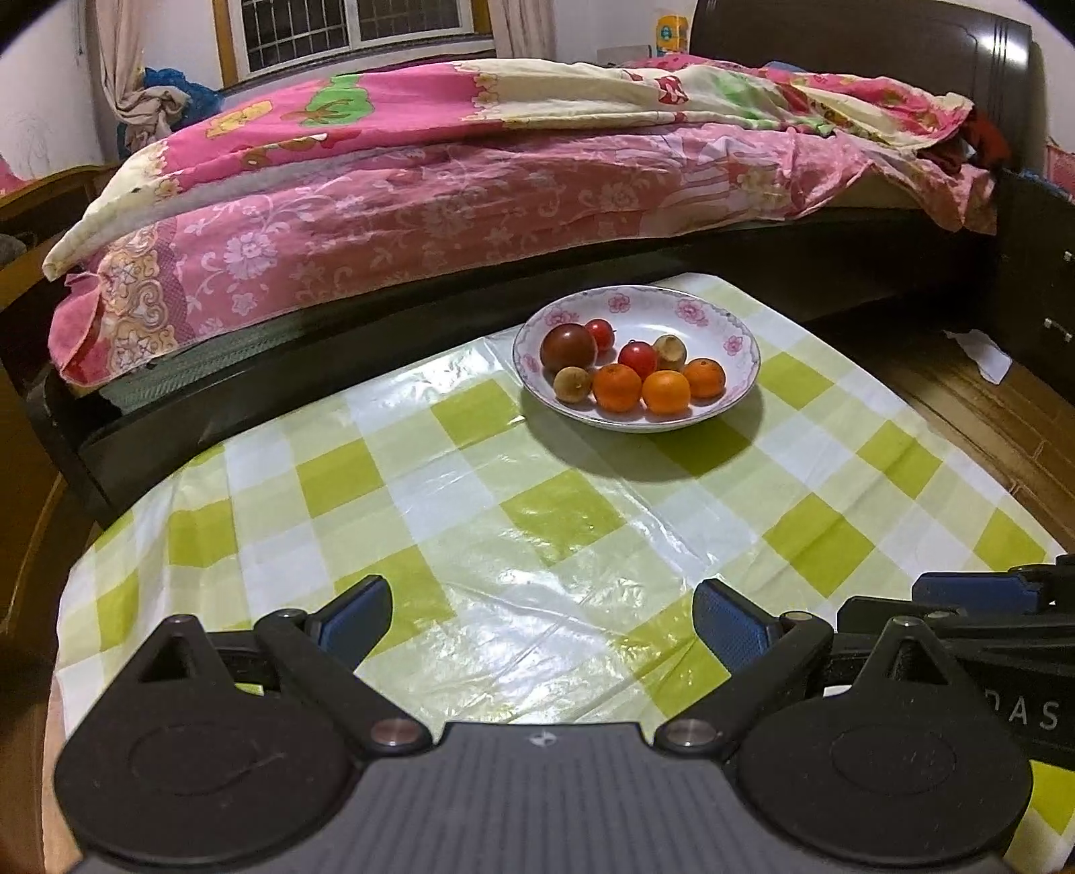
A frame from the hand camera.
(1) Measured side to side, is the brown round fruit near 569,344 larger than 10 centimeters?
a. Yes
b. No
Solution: b
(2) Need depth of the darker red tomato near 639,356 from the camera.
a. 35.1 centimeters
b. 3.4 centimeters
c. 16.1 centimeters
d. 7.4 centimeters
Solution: a
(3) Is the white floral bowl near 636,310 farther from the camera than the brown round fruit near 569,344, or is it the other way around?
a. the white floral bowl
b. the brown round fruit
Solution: a
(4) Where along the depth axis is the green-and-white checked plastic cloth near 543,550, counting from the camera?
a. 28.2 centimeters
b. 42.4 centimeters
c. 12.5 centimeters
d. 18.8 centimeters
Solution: a
